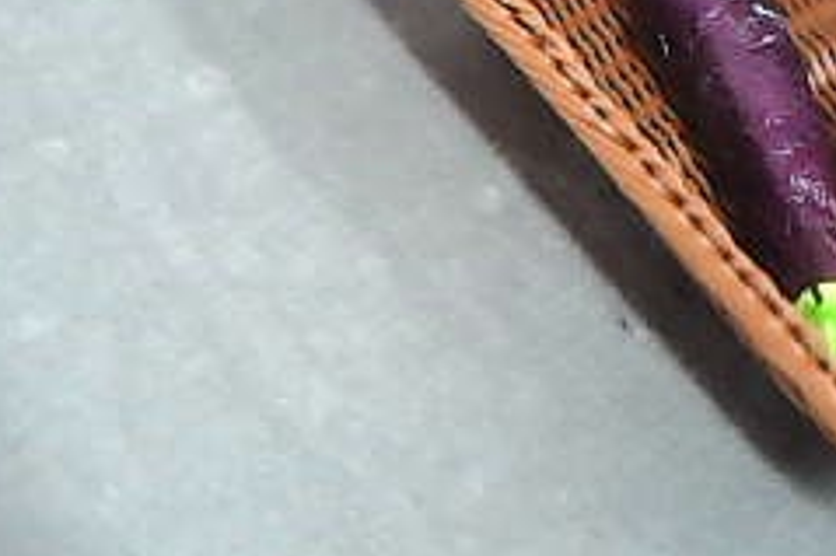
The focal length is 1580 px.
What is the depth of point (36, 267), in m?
0.494
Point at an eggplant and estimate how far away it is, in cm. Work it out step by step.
Location: (729, 61)
Opposite edges: (705, 161), (822, 115)
Size in pixels = sqrt((822 - 705)**2 + (161 - 115)**2) = 126 px
Actual size ~ 3.9 cm
Depth = focal length * actual size / size in pixels = 1580 * 3.9 / 126 = 48.9 cm
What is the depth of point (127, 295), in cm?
49.3
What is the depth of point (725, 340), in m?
0.509
